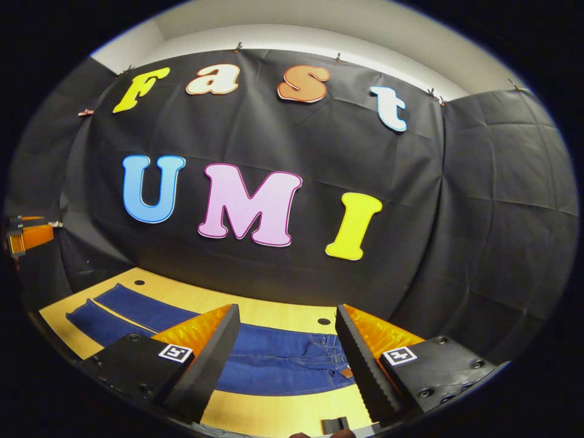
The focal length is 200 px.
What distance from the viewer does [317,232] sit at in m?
0.759

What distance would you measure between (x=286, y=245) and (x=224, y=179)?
0.380 meters

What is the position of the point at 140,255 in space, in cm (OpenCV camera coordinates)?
(-75.0, 20.3, 73.6)

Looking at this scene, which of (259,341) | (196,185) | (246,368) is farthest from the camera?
(196,185)

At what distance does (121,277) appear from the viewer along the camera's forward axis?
624 mm

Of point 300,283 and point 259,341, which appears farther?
point 300,283

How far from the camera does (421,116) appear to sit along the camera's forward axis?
2.155ft

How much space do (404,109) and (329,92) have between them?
1.194 ft

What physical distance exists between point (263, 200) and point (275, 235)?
0.522 ft

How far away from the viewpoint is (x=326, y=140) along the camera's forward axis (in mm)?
694

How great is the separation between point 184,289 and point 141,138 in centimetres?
80.7

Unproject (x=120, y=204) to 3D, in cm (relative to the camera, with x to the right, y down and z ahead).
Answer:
(-82.4, -8.7, 67.0)

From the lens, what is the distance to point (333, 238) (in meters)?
0.763

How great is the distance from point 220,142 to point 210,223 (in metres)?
0.373

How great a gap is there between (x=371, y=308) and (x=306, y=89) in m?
1.191

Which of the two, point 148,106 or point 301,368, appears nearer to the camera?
point 301,368

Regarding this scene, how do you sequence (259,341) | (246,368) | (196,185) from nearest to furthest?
(246,368) → (259,341) → (196,185)

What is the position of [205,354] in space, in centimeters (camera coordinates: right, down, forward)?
(-3.9, 7.1, 6.3)

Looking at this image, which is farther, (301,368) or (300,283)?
(300,283)

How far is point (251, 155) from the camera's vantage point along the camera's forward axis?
2.281ft

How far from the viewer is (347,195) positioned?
28.66 inches

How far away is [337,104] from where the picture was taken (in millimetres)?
663

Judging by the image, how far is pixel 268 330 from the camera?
567mm
